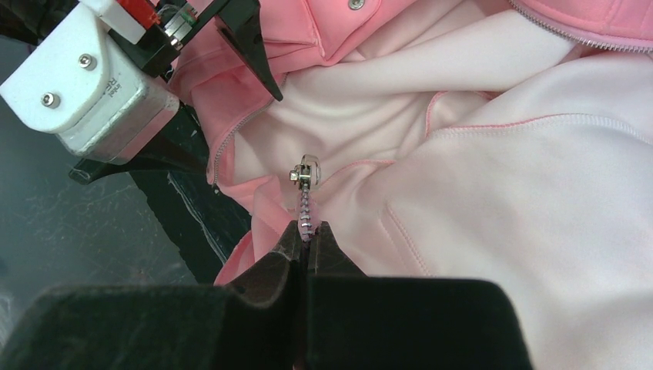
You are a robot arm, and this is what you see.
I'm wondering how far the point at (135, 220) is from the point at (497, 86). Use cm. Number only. 44.9
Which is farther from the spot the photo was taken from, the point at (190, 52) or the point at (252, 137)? point at (252, 137)
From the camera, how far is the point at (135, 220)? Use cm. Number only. 44.6
